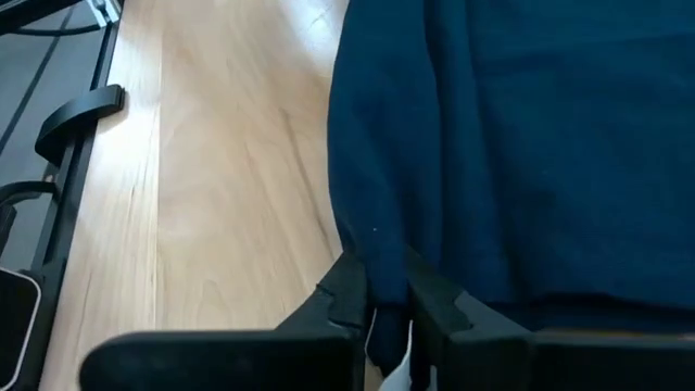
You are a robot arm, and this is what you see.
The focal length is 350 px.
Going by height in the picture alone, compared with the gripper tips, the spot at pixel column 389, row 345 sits lower.
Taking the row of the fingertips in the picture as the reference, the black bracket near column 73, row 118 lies above it.
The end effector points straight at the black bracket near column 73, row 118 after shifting 14.4 cm left and 3.2 cm up.
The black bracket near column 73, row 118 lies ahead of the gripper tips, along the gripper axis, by 7.4 cm.
